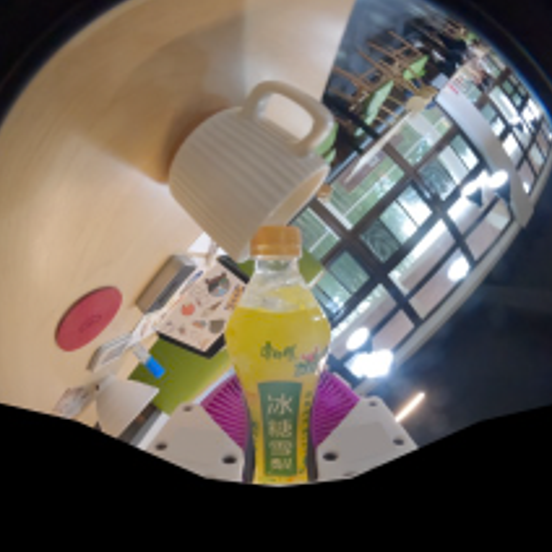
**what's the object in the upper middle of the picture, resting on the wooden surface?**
a ribbed white mug

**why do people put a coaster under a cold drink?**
it keeps moisture from the glass from leaving marks on the table.

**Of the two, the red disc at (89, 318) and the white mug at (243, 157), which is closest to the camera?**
the white mug

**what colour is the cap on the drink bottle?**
the cap is orange.

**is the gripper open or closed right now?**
it's closed around something it's holding.

